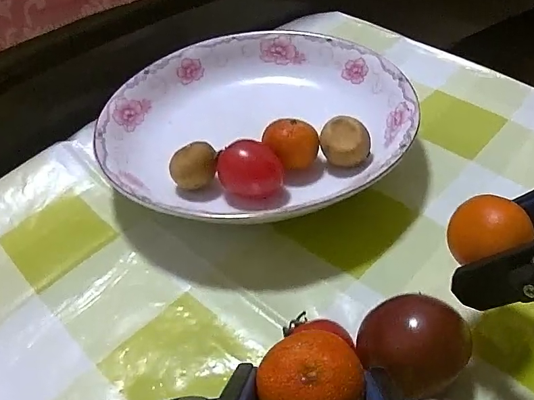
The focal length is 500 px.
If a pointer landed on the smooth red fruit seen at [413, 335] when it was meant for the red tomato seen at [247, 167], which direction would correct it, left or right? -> left
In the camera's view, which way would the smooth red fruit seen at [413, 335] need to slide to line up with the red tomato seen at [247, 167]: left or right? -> left
